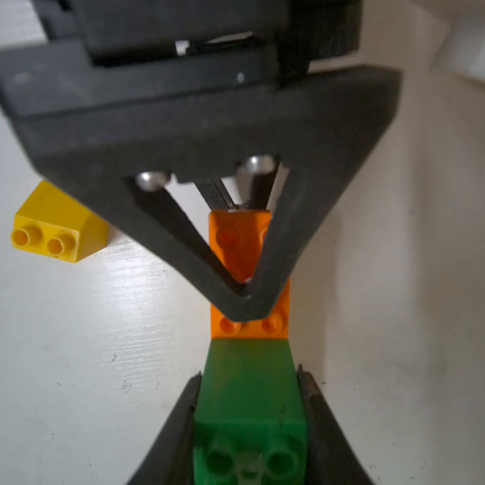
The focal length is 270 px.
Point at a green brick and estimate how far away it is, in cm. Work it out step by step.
Position in the image: (250, 415)
Endpoints: (195, 411), (304, 411)
Size in the image = 304 - 195 = 109 px
Actual size: about 3.0 cm
Depth = focal length * actual size / size in the image = 270 * 3.0 / 109 = 7.4 cm
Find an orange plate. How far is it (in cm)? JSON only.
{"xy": [239, 228], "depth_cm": 9.8}
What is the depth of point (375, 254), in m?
0.16
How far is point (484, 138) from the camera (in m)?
0.15
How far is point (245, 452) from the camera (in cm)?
7.4
